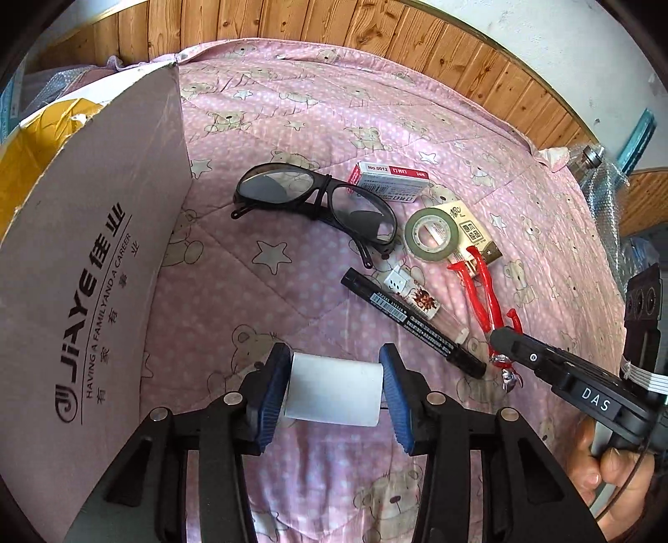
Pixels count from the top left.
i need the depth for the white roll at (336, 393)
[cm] 10
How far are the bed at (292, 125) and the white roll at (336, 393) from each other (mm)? 295
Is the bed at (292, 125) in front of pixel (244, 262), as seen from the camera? No.
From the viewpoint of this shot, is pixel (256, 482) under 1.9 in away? No.
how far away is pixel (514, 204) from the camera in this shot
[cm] 32
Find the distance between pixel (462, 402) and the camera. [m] 0.16
